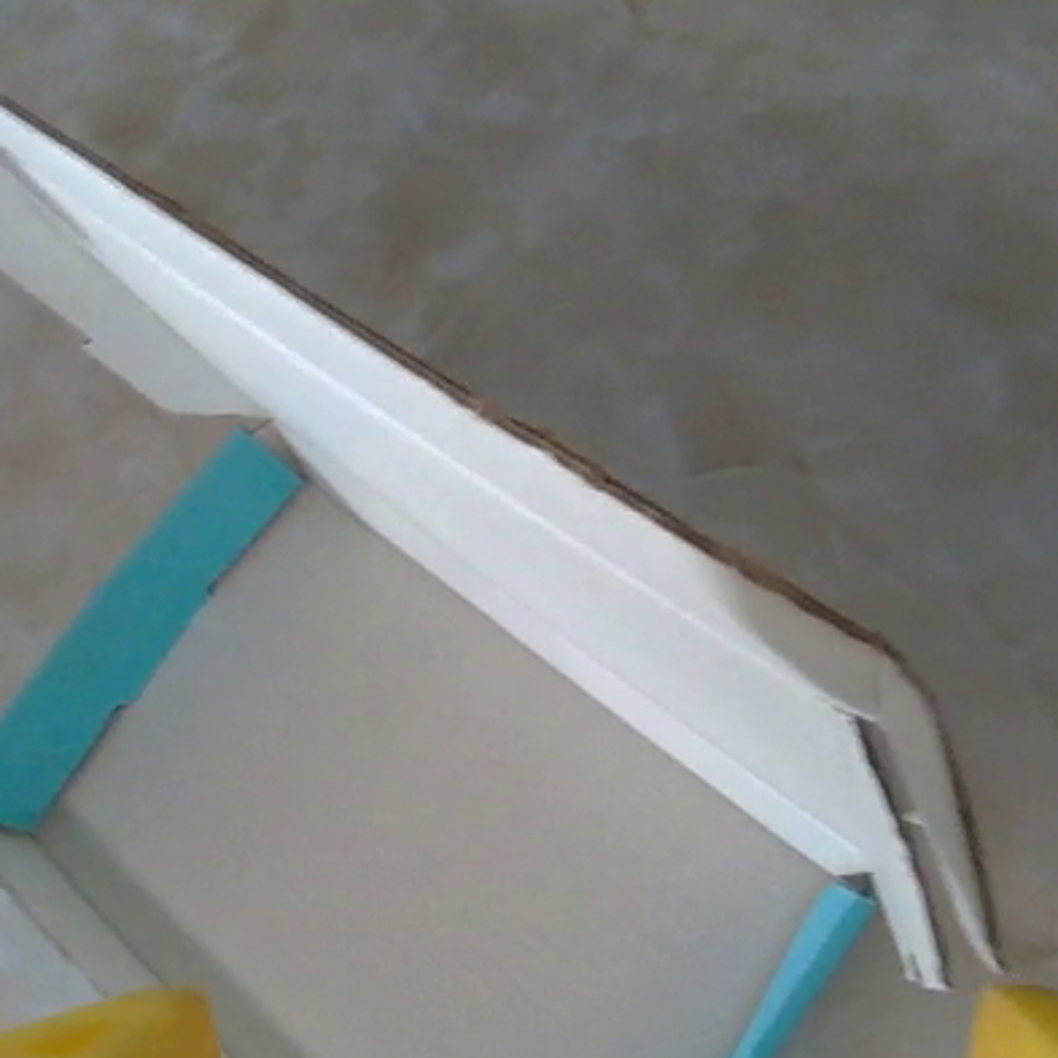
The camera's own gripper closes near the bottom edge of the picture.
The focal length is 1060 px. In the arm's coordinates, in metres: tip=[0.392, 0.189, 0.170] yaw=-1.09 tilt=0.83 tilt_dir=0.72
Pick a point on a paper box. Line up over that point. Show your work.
Paper box: at (507, 798)
Going straight down, the gripper lands at: (760, 1030)
Offset right in the picture ≈ -0.061 m
Offset up in the picture ≈ 0.057 m
Picture right, in the arm's axes = (cos(yaw), sin(yaw)) = (cos(-1.09), sin(-1.09)) = (0.462, -0.887)
Picture up, in the arm's axes = (-sin(yaw), cos(yaw)) = (0.887, 0.462)
Move = offset right × picture right + offset up × picture up = -0.061 × (0.462, -0.887) + 0.057 × (0.887, 0.462) = (0.022, 0.080) m
New position = tip + move = (0.392, 0.189) + (0.022, 0.080) = (0.414, 0.269) m
Distance to move = √(0.022² + 0.080²) = 0.083 m
Lined up already (within 0.02 m)? 0.083 ≥ 0.02, so no
